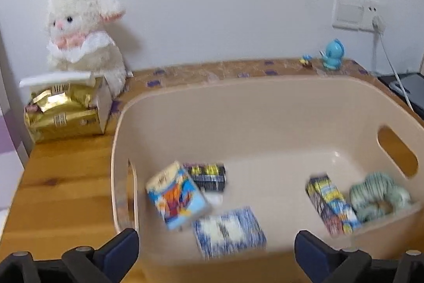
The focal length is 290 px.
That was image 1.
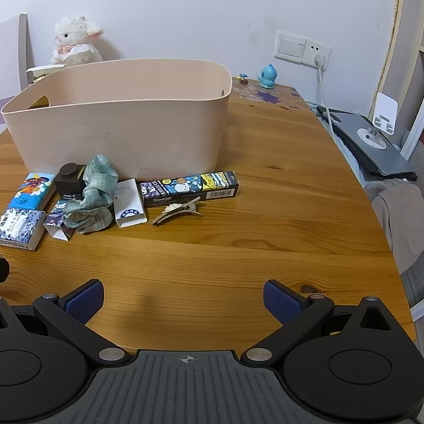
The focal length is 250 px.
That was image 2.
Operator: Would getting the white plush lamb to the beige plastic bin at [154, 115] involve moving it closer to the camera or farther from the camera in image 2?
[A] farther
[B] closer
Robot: B
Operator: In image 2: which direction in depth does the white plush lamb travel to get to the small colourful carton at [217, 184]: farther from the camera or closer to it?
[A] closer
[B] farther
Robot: A
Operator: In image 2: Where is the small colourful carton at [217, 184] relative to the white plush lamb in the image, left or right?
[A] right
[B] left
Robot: A
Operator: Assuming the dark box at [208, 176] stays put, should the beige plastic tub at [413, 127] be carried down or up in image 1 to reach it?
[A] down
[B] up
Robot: A
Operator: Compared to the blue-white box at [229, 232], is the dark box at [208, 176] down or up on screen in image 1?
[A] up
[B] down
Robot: A
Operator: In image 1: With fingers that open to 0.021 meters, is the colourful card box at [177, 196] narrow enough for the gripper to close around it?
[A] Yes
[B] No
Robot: B
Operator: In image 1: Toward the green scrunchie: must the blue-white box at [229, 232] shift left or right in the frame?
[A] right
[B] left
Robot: A
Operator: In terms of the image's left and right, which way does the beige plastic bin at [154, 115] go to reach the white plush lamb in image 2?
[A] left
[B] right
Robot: A
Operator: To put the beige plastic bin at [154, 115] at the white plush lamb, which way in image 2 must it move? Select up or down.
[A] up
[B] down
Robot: A
